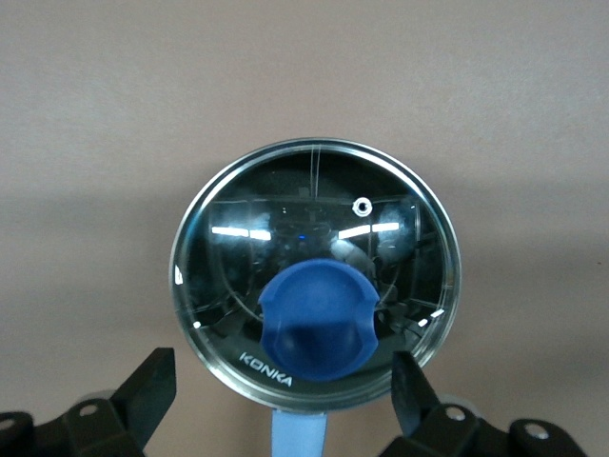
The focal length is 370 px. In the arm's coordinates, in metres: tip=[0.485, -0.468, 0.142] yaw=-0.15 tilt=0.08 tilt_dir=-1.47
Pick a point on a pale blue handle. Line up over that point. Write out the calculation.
Pale blue handle: pixel (302, 437)
Spot straight below the gripper: (285, 360)
Error right in the picture ≈ 0.007 m
Error up in the picture ≈ -0.086 m
Picture right, in the arm's axes = (cos(yaw), sin(yaw)) = (cos(-0.15), sin(-0.15)) = (0.989, -0.149)
Picture up, in the arm's axes = (-sin(yaw), cos(yaw)) = (0.149, 0.989)
Move = error right × picture right + error up × picture up = 0.007 × (0.989, -0.149) + (-0.086) × (0.149, 0.989) = (-0.006, -0.086) m
Goal = tip + move = (0.485, -0.468) + (-0.006, -0.086) = (0.479, -0.554) m
Length of the move = √((-0.006)² + (-0.086)²) = 0.086 m
Already lined up (within 0.02 m)? 0.086 ≥ 0.02, so no
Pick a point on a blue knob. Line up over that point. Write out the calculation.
Blue knob: pixel (319, 321)
Spot straight below the gripper: (285, 360)
Error right in the picture ≈ 0.017 m
Error up in the picture ≈ 0.016 m
Picture right, in the arm's axes = (cos(yaw), sin(yaw)) = (cos(-0.15), sin(-0.15)) = (0.989, -0.149)
Picture up, in the arm's axes = (-sin(yaw), cos(yaw)) = (0.149, 0.989)
Move = error right × picture right + error up × picture up = 0.017 × (0.989, -0.149) + 0.016 × (0.149, 0.989) = (0.019, 0.013) m
Goal = tip + move = (0.485, -0.468) + (0.019, 0.013) = (0.504, -0.455) m
Length of the move = √(0.019² + 0.013²) = 0.023 m
Already lined up (within 0.02 m)? 0.023 ≥ 0.02, so no
